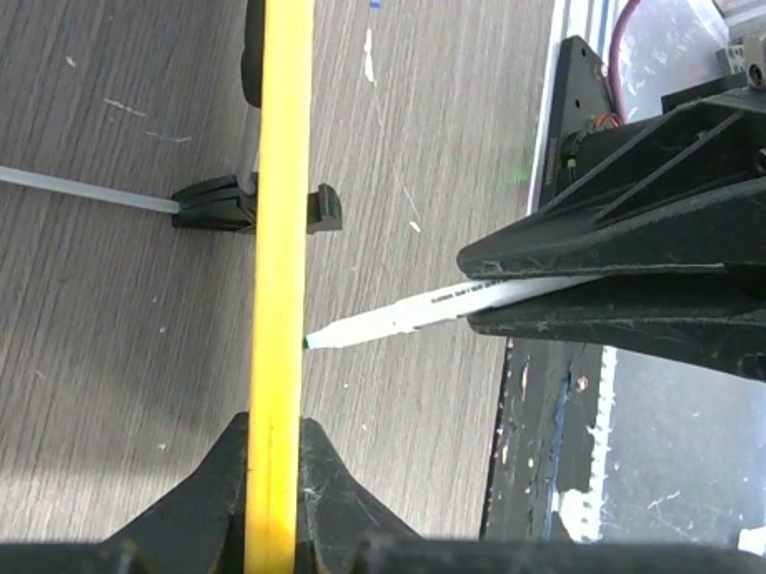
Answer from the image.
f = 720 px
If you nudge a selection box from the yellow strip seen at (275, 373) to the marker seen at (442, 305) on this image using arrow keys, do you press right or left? right
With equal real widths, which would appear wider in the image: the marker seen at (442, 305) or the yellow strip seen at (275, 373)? the yellow strip
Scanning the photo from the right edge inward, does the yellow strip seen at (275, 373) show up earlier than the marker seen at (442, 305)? no
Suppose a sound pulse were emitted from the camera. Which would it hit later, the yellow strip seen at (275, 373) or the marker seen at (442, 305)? the marker
